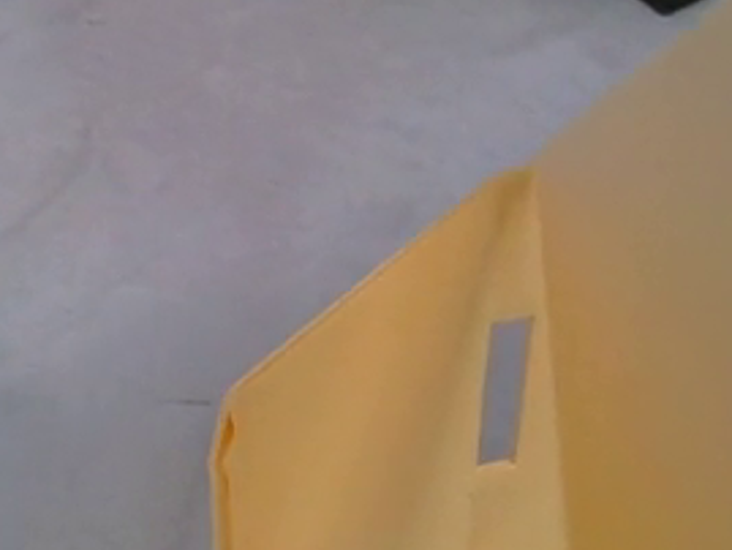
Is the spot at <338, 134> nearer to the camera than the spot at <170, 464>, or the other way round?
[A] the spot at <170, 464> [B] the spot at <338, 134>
A
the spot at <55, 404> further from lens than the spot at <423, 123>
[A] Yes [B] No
B
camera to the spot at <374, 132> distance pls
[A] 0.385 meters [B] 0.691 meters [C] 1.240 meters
A
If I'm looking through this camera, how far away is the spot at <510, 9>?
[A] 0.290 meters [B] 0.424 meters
B
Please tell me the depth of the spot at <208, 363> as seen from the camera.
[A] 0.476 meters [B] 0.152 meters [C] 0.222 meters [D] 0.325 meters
D
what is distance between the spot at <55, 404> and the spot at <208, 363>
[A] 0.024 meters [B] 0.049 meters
B
